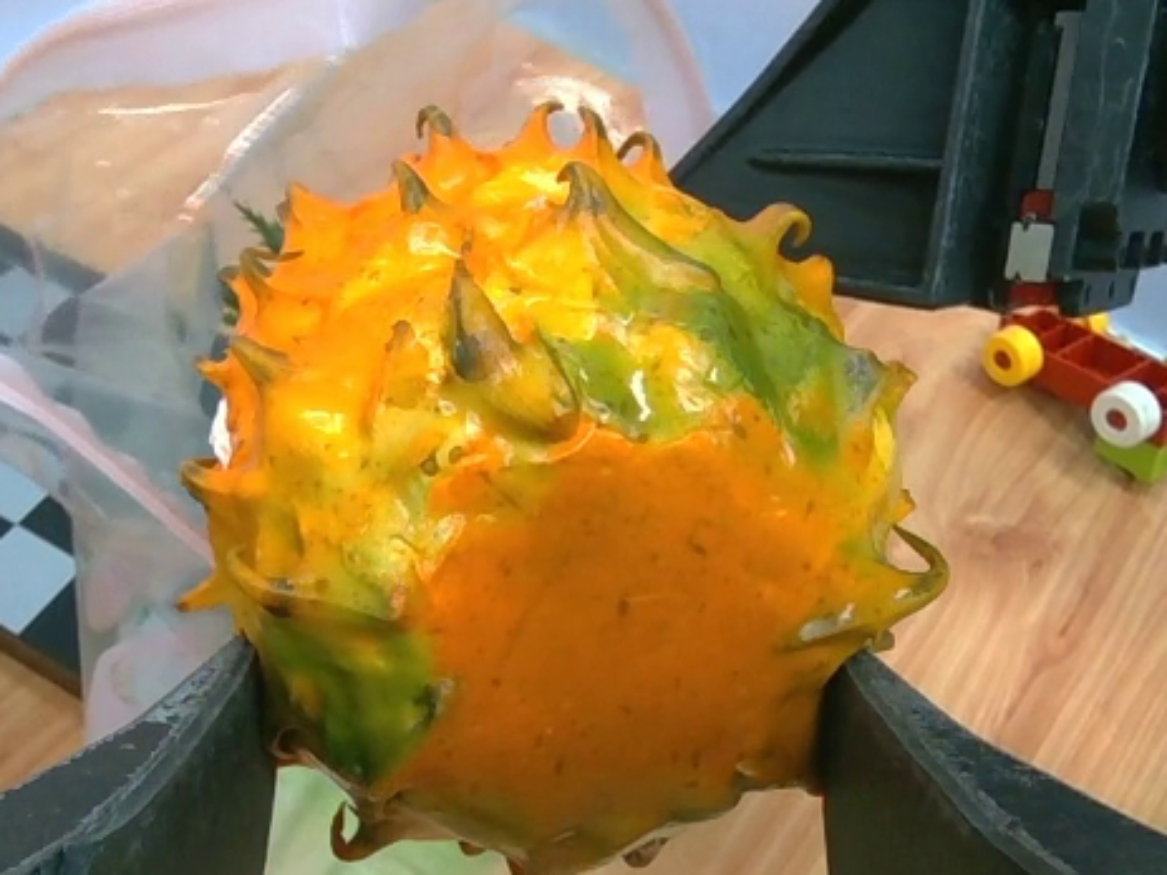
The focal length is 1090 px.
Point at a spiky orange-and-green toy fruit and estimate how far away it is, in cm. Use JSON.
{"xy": [555, 503], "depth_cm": 10.9}
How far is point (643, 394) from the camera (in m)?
0.111
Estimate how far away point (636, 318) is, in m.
0.113
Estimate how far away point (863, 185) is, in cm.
20.3
